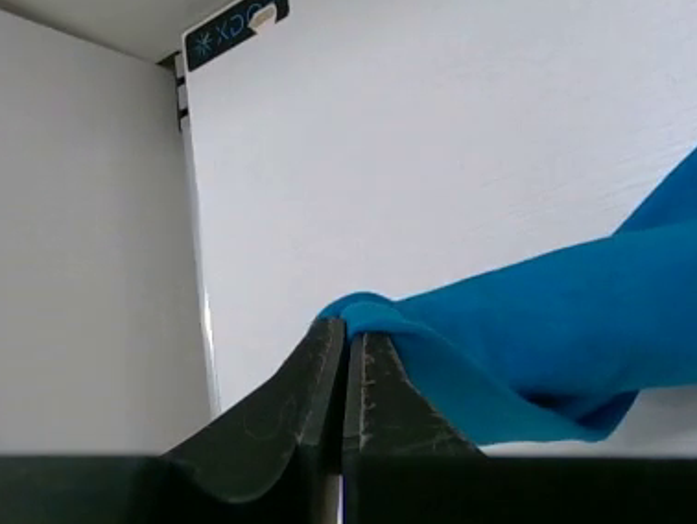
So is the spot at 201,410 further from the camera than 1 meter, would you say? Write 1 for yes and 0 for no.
0
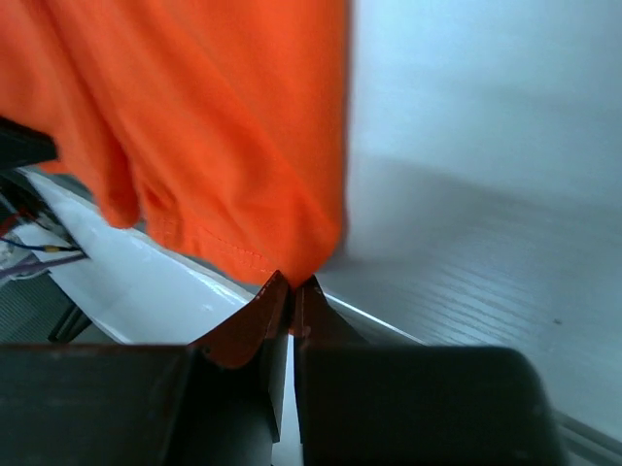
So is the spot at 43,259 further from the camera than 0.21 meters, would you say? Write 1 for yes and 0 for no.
1
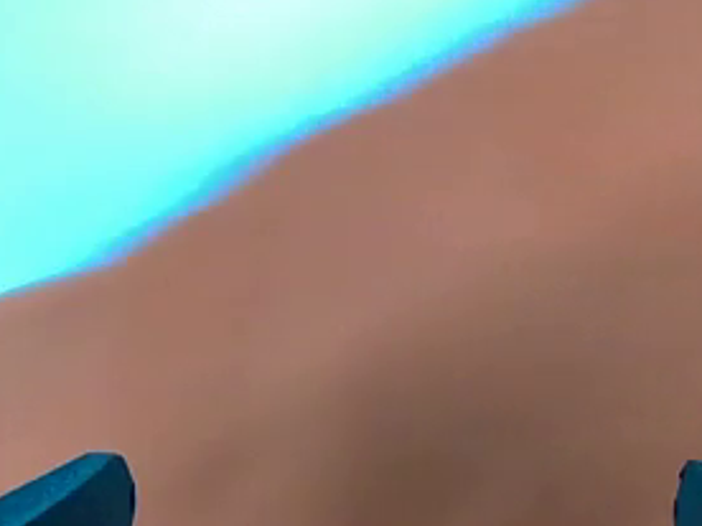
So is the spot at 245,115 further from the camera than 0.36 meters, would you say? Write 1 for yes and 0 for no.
0
